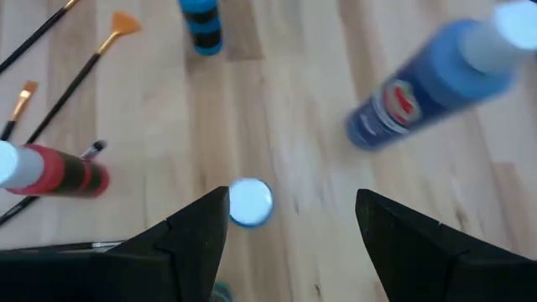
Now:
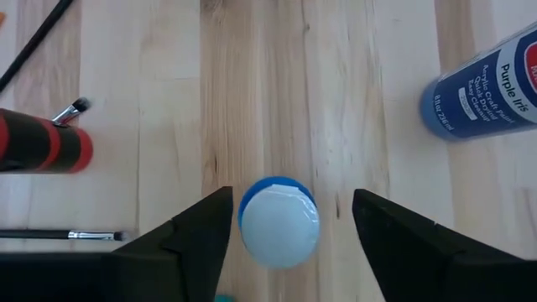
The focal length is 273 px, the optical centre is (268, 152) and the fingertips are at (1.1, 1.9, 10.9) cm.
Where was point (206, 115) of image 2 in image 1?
[194, 146]
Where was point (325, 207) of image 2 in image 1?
[286, 206]
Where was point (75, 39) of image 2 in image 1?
[92, 97]
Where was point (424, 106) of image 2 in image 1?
[347, 128]
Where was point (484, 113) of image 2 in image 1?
[377, 129]
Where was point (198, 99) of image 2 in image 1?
[187, 135]
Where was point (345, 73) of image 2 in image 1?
[292, 110]
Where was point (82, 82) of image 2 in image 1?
[99, 129]
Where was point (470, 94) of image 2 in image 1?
[368, 118]
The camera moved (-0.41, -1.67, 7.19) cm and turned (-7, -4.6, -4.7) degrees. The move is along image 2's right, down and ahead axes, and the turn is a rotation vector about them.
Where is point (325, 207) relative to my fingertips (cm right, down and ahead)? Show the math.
Match in image 1: (286, 206)
Lens distortion: small
Corrected for the turn = (286, 206) rotated by (7, 4.6, 4.7) degrees = (305, 174)
Parallax in y = 174 − 207 = -33 px
Pixels from centre = 174 − 152 = 22 px
Depth = (focal length × move down − pixels from centre × move ahead) / parallax = (273 × (-1.67) − 22 × 7.19) / (-33) = (-455.91 − 158.18) / (-33) = -614.09 / (-33) = 18.6 cm
Right of the camera = (x − centre x) × depth / focal length = (325 − 268) × 18.6 / 273 = 3.9 cm
Down from the camera = (y − centre y) × depth / focal length = (207 − 152) × 18.6 / 273 = 3.7 cm
Offset = (right, down, depth) − fingertips = (3.9, 3.7, 18.6) − (1.1, 1.9, 10.9) = (2.8, 1.8, 7.7) cm
Is that point where the fingertips would close? no
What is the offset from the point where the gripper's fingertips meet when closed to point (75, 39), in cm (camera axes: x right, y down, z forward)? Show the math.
Match in image 1: (92, 97)
Lens distortion: small
Corrected for the turn = (92, 97) rotated by (7, 4.6, 4.7) degrees = (122, 51)
Parallax in x = 122 − 75 = 47 px
Pixels from centre = 122 − 268 = -146 px
Depth = (focal length × move right − pixels from centre × move ahead) / parallax = (273 × (-0.41) − (-146) × 7.19) / 47 = (-111.93 − (-1049.74)) / 47 = 937.81 / 47 = 20.0 cm
Right of the camera ≈ -14.4 cm
Down from the camera ≈ -8.4 cm
Offset = (right, down, depth) − fingertips = (-14.4, -8.4, 20.0) − (1.1, 1.9, 10.9) = (-15.5, -10.3, 9.1) cm
Is that point where the fingertips would close? no
